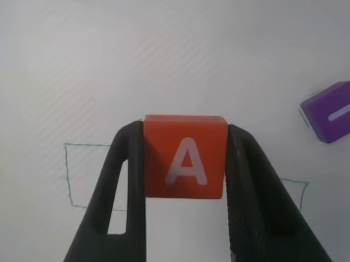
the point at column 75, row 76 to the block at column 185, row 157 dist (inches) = 5
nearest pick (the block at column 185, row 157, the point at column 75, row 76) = block at column 185, row 157
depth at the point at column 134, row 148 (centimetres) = 11
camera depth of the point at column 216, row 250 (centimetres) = 23
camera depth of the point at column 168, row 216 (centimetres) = 23
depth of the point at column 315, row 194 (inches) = 9
